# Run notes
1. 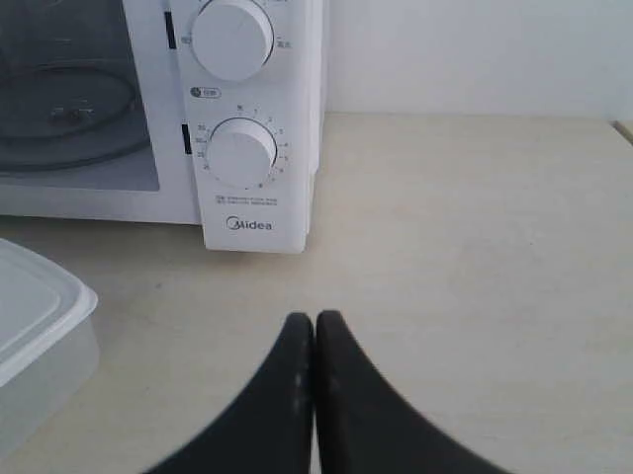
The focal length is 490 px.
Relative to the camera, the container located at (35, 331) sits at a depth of 27.2 centimeters.
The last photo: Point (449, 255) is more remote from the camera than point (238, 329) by 7.5 centimeters.
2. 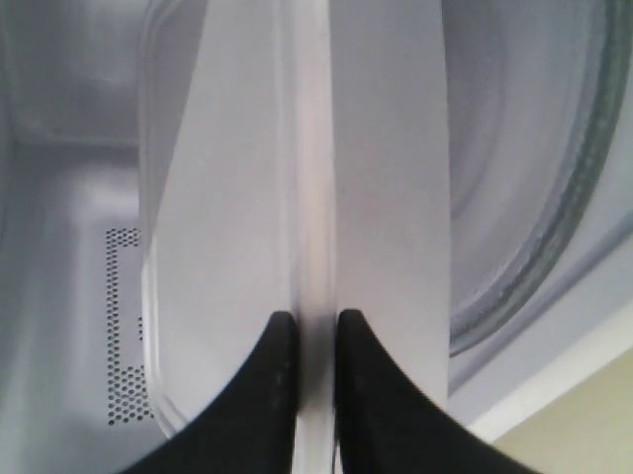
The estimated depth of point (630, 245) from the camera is 14.2 centimeters.
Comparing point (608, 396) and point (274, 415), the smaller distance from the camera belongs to point (274, 415).
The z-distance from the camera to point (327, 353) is 10.7 centimeters.
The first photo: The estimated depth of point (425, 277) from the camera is 40.4 centimeters.
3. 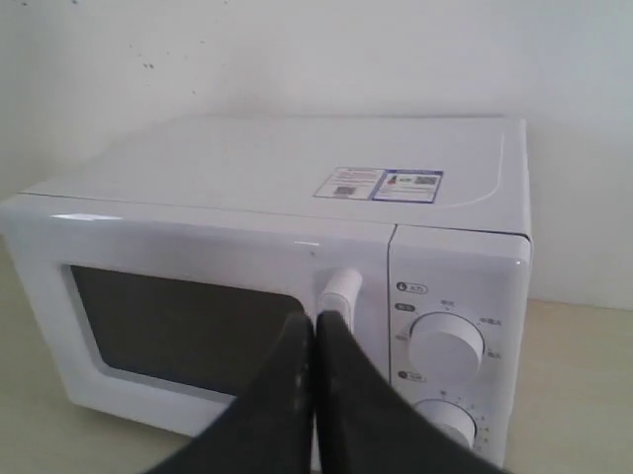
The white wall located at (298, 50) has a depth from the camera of 60.9 centimeters.
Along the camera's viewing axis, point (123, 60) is 70.8 centimeters out.
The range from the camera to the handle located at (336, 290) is 29.9 centimeters.
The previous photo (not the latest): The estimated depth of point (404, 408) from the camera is 7.5 centimeters.
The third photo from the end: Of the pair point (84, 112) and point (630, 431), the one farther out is point (84, 112).
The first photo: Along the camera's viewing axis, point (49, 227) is 45.3 centimeters out.
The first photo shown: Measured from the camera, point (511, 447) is 28.3 centimeters away.
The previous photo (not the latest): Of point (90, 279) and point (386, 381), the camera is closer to point (386, 381).
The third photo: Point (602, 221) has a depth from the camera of 58.8 centimeters.
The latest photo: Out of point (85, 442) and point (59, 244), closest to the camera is point (59, 244).
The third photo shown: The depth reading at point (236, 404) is 7.7 centimeters.
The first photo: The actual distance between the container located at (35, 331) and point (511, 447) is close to 27.7 centimeters.
